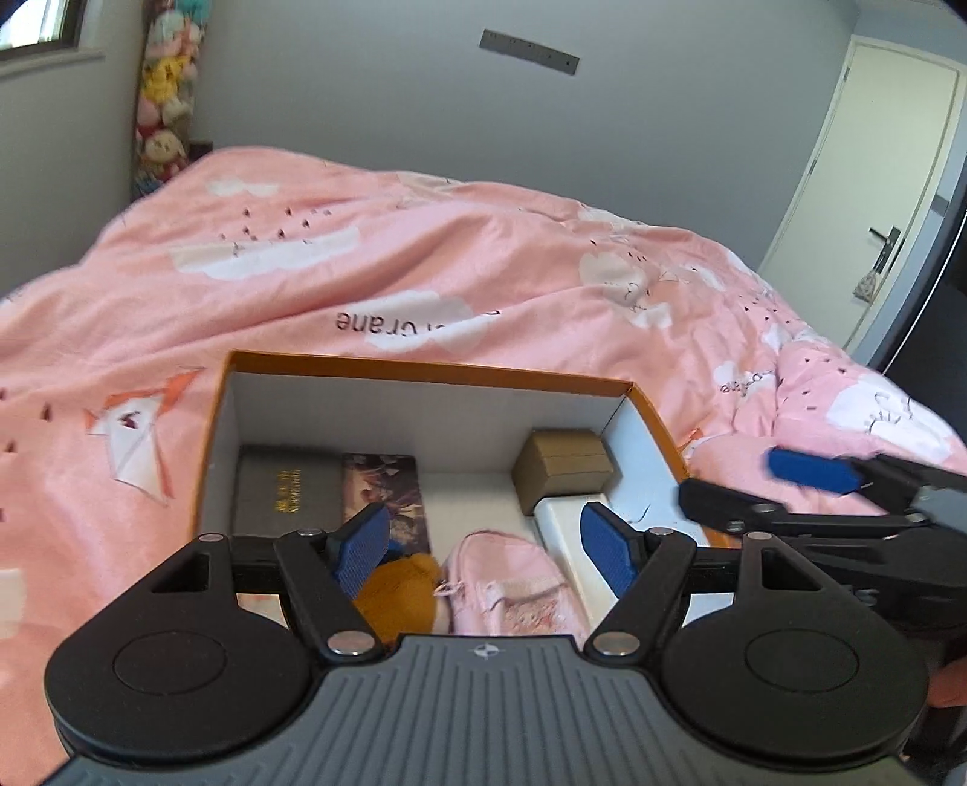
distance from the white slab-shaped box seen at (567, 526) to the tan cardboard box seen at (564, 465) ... 47 millimeters
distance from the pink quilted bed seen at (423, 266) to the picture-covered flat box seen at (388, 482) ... 282 millimeters
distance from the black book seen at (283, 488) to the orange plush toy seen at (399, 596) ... 113 millimeters
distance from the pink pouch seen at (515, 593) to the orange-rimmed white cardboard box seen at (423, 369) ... 148 millimeters
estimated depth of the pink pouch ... 240 millimeters
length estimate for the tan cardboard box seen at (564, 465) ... 81 millimeters
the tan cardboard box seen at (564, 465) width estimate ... 53 millimeters
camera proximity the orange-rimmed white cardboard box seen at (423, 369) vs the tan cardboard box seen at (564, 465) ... the orange-rimmed white cardboard box
